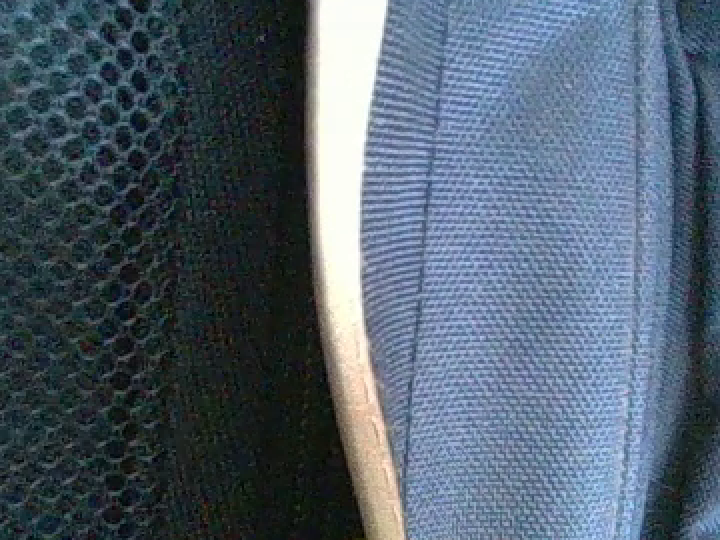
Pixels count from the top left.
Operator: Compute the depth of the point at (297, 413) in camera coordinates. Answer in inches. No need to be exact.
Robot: About 3 in
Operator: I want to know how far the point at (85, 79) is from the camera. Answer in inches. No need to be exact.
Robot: About 3 in
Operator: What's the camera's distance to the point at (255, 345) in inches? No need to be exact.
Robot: About 3 in
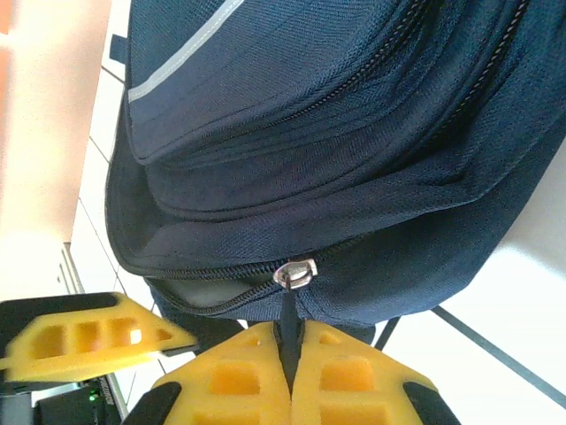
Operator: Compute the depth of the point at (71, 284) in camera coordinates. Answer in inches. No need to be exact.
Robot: About 22 in
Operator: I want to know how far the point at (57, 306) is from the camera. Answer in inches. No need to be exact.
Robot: About 5 in
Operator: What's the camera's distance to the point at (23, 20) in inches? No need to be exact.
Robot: About 17 in
